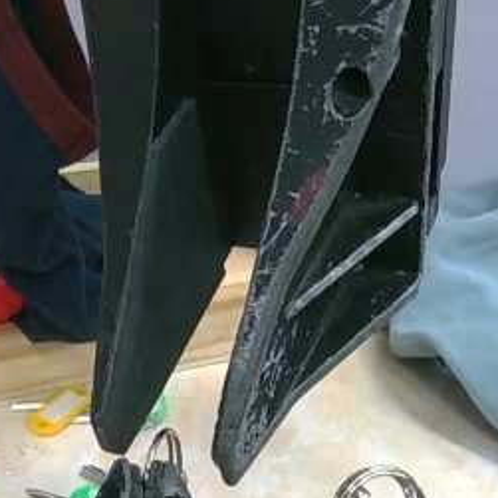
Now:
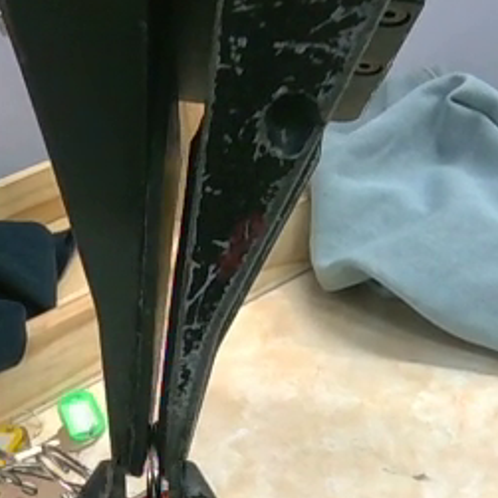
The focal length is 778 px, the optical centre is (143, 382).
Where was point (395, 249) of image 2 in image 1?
[470, 337]
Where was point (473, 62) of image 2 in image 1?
out of view
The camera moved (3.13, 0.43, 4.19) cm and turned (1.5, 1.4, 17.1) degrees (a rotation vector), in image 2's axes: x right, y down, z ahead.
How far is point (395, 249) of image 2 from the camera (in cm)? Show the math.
In image 1: (470, 337)
Lens distortion: small
With the camera's turn undone = (470, 337) rotated by (-1.5, -1.4, -17.1) degrees = (423, 267)
Shift in x = 423 - 395 = 28 px
Pixels from centre = 423 - 143 = 280 px
Depth = (focal length * move right - pixels from centre * move ahead) / shift = (778 * 3.13 - 280 * 4.19) / 28 = (2435.14 - 1173.2) / 28 = 1261.94 / 28 = 45.1 cm
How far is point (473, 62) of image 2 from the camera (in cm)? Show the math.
In image 1: out of view, so can't triangulate
Depth ~ 58.0 cm
